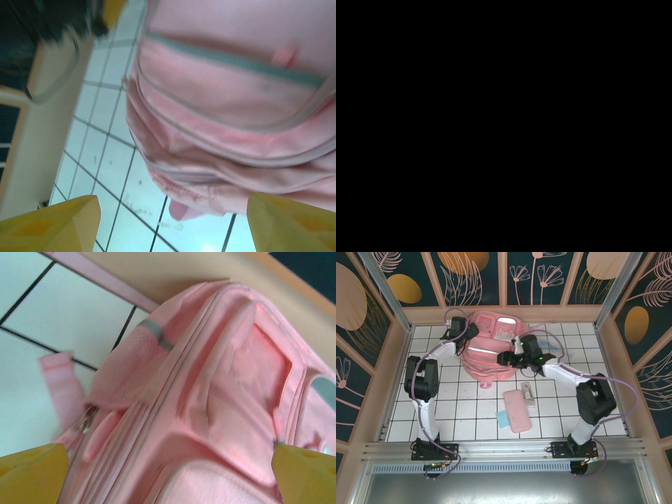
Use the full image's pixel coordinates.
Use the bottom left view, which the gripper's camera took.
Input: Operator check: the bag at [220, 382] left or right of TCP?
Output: Right
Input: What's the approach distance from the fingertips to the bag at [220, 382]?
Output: About 86 mm
